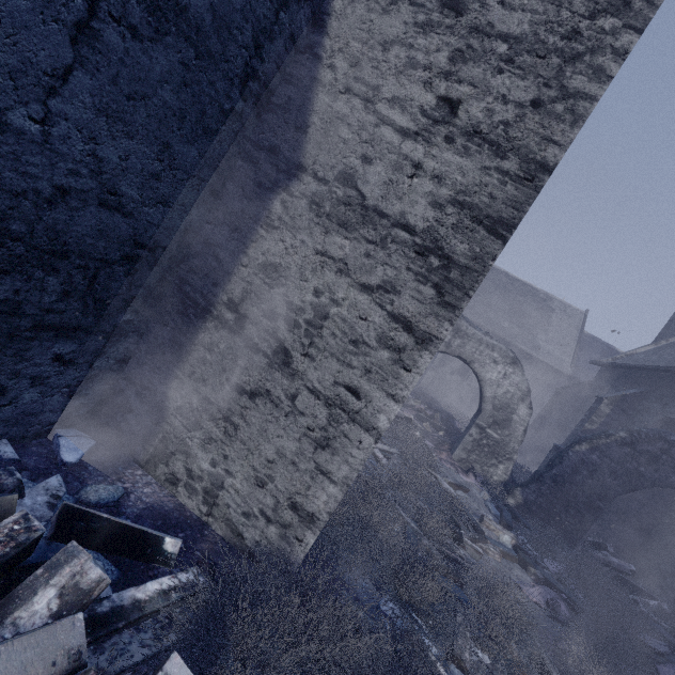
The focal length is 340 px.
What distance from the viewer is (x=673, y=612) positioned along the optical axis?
7.51 meters

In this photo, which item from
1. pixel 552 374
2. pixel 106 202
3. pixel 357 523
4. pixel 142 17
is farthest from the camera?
pixel 552 374

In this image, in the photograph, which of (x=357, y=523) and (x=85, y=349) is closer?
(x=85, y=349)

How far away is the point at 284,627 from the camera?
7.26 ft

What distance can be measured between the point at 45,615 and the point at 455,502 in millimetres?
6507

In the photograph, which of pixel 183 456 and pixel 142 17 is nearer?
pixel 142 17

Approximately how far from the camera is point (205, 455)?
324 centimetres

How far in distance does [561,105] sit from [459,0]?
1.25m

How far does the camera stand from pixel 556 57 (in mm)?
2677

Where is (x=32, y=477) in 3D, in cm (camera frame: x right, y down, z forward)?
(-238, 110, 267)

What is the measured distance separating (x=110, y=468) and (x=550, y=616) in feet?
21.0

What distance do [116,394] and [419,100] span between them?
3.95 m

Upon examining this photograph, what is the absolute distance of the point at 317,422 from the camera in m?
3.01

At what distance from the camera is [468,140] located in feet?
9.19

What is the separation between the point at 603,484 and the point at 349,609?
9.15m

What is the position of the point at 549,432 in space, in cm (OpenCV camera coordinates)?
(1215, 541, 1950)

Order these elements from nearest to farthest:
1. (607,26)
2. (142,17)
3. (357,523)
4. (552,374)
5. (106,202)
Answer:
(142,17) < (106,202) < (607,26) < (357,523) < (552,374)

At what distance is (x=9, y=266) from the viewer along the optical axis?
6.98 ft

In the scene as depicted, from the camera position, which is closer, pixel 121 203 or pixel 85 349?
pixel 121 203

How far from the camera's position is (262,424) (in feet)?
10.2

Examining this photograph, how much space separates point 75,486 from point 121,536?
80 cm

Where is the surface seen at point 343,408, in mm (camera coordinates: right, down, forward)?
(53, 616, 2959)

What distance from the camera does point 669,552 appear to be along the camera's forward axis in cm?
983
